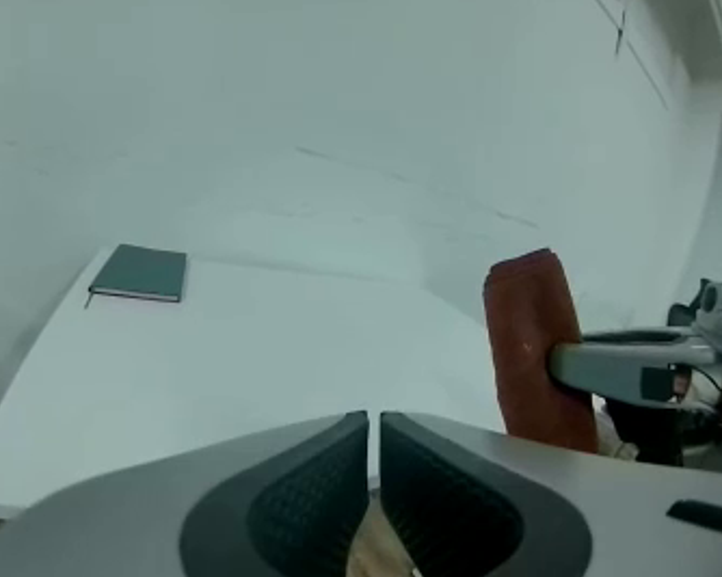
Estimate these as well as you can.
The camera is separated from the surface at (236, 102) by 673 mm.
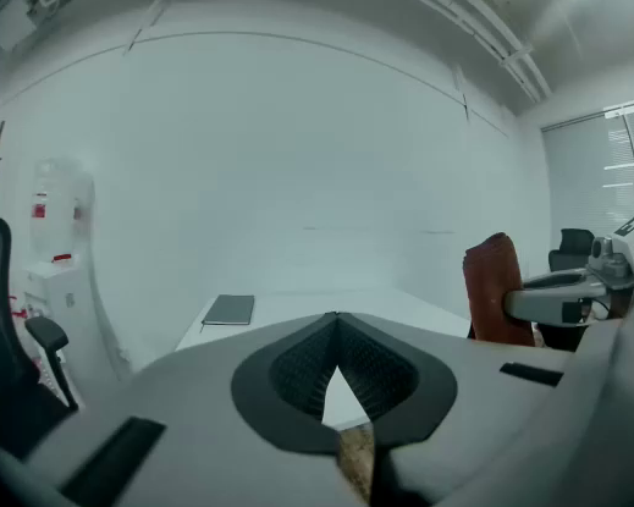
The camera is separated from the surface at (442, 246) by 1094 mm.
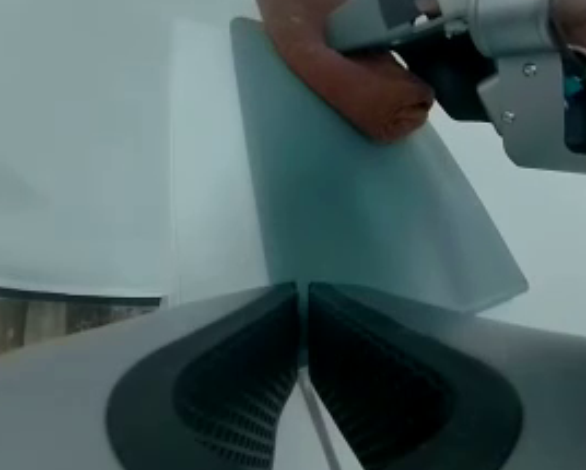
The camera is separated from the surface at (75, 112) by 276 mm.
